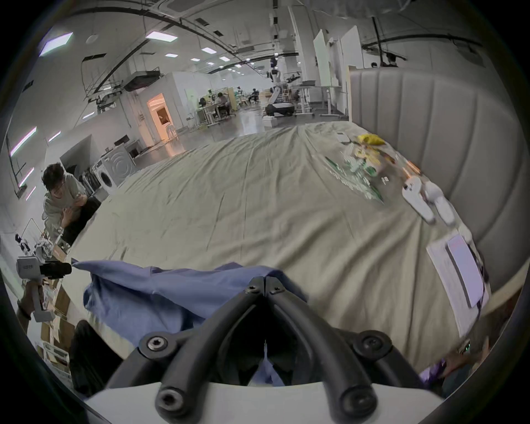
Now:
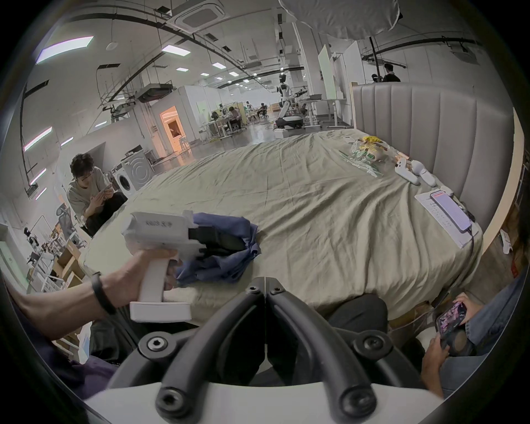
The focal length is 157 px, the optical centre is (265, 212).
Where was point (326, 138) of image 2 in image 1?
[313, 133]
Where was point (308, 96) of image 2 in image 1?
[301, 82]
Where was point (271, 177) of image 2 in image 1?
[227, 198]
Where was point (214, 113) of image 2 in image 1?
[202, 99]
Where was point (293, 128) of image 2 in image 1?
[283, 115]
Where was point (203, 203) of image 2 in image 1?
[148, 233]
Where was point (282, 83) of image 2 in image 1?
[273, 68]
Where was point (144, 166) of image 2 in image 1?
[125, 161]
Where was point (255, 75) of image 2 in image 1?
[248, 60]
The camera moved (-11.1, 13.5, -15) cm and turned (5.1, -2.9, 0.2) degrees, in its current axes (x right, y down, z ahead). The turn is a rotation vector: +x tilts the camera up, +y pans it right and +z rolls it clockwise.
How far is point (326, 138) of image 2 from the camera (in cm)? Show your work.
In image 1: (313, 133)
Lens distortion: too large to triangulate
Depth ≈ 88.1 cm
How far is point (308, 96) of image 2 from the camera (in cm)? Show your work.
In image 1: (301, 82)
Lens distortion: too large to triangulate
Depth ≈ 338.2 cm
